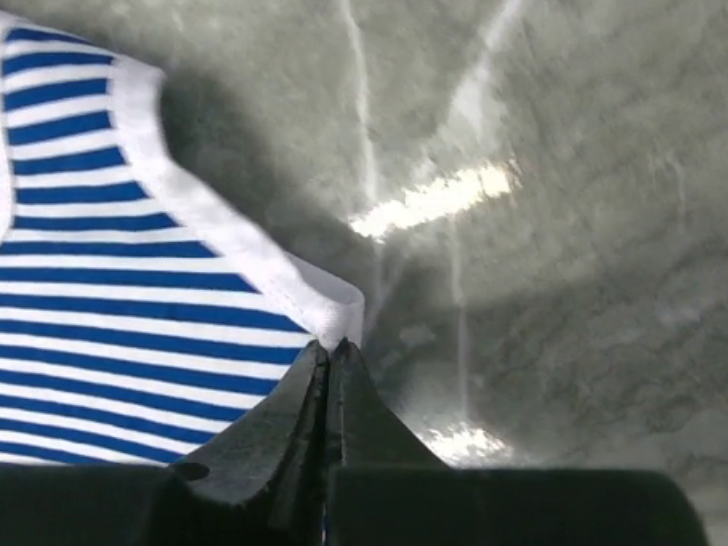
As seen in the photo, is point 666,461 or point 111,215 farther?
point 111,215

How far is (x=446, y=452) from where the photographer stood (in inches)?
6.25

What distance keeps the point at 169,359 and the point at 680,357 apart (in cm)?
13.6

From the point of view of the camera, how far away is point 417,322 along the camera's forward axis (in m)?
0.156

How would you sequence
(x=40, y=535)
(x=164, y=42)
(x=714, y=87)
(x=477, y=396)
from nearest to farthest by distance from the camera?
(x=40, y=535)
(x=714, y=87)
(x=477, y=396)
(x=164, y=42)

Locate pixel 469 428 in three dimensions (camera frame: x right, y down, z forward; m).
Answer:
(0.026, 0.038, 0.155)

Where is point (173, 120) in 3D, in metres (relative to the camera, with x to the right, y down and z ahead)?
(-0.054, -0.043, 0.178)

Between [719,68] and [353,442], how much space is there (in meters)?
0.098

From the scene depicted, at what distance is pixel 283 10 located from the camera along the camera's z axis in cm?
15.7

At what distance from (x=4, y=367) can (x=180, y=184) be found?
0.116m

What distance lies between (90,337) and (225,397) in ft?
0.181

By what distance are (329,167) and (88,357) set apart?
0.107 m

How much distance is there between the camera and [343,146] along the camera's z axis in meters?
0.156

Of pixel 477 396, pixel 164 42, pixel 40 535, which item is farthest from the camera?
pixel 164 42

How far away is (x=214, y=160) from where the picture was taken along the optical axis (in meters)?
0.174

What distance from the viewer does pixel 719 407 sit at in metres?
0.129

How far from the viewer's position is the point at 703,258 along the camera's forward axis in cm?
12.6

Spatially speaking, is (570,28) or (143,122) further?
(143,122)

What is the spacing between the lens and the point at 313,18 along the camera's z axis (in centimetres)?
15.3

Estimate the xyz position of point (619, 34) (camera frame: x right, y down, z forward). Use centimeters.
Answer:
(5.1, -4.7, 12.5)

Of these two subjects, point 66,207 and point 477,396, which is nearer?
point 477,396

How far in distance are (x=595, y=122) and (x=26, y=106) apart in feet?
0.509

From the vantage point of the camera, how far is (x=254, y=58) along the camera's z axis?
0.533 feet
